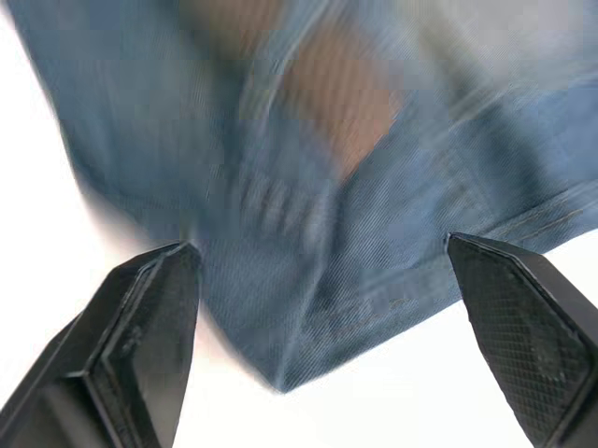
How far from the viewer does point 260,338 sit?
0.471 feet

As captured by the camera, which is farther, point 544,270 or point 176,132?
point 176,132

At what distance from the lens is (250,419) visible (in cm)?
13.1

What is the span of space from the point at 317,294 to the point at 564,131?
16.2cm

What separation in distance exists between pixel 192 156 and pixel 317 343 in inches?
3.74

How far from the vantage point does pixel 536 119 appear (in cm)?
19.2

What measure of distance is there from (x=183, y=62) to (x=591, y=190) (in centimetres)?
21.2

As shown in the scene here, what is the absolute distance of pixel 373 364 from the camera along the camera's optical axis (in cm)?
14.6

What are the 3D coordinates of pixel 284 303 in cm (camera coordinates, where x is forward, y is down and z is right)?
(14.9, 3.4, -0.5)

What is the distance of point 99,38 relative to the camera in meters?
0.178

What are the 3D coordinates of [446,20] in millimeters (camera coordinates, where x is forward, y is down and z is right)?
(202, -111, 84)

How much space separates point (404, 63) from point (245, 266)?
133 mm

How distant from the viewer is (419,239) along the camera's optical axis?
167 millimetres

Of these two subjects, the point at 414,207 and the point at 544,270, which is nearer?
the point at 544,270

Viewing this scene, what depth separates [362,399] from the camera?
0.460 feet

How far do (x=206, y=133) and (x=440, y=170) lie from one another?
0.368 ft

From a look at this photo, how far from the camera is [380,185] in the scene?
0.170 metres

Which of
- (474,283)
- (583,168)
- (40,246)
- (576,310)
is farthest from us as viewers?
(583,168)

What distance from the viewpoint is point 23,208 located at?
0.481 feet

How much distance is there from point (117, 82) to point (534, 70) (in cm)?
22.4

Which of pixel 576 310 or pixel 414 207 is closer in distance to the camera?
pixel 576 310

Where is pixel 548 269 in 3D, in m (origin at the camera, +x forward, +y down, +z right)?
(0.070, 0.010, 0.049)

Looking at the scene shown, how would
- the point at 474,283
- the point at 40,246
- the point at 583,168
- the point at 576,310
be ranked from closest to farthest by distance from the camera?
1. the point at 576,310
2. the point at 474,283
3. the point at 40,246
4. the point at 583,168
